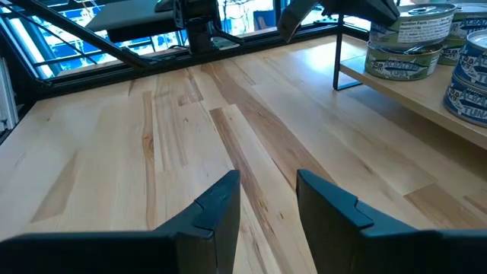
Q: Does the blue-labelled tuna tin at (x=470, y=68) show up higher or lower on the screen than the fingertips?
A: higher
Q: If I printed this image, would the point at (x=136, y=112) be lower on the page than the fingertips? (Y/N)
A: N
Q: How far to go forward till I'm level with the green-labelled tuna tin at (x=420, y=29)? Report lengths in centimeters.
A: 20.4 cm
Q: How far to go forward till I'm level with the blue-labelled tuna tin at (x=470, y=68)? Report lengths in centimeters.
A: 13.0 cm
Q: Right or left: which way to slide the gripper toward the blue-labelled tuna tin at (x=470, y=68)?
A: right
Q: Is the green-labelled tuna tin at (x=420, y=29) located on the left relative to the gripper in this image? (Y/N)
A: N
